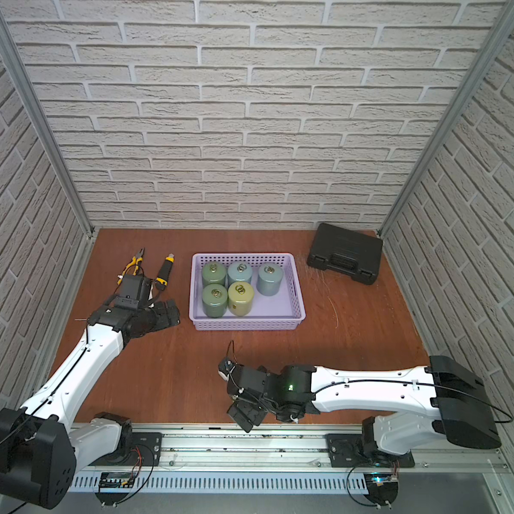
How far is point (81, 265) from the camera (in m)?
1.15
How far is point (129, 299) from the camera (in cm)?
63.9
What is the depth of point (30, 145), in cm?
89.4
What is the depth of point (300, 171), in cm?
106.3
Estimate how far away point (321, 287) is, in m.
1.07
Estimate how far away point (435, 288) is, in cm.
97.6
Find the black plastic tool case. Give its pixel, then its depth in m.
(358, 254), 1.086 m
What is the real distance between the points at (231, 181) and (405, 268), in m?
0.71
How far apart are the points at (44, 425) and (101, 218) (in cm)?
93.8
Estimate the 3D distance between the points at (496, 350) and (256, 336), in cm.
59.8
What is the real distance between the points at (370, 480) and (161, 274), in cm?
81.1
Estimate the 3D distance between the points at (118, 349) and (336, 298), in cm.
75.1
